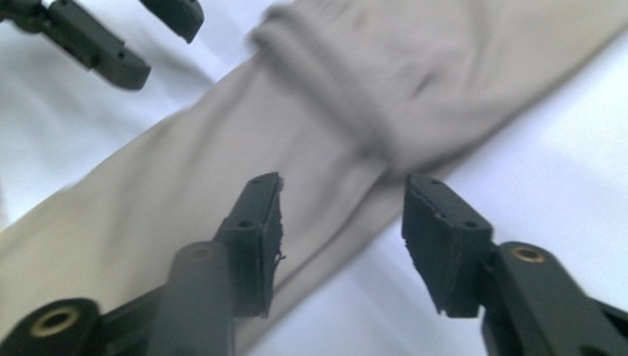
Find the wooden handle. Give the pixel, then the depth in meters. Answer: I can't tell, because I don't see any wooden handle.
